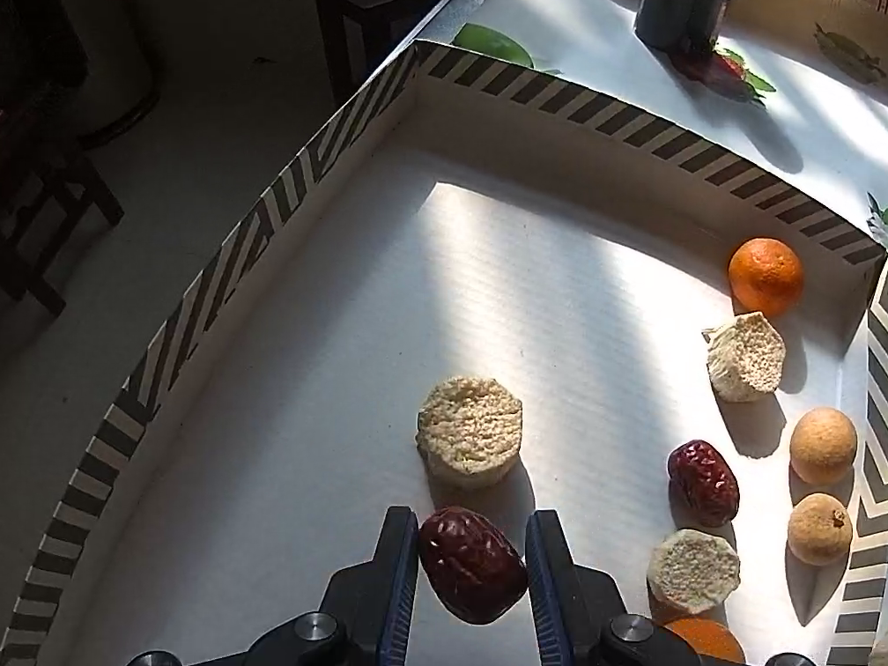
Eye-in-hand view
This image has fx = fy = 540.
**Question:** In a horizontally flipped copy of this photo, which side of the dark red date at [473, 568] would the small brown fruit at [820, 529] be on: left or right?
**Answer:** left

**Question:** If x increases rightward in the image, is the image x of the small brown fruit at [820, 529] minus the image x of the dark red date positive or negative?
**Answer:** positive

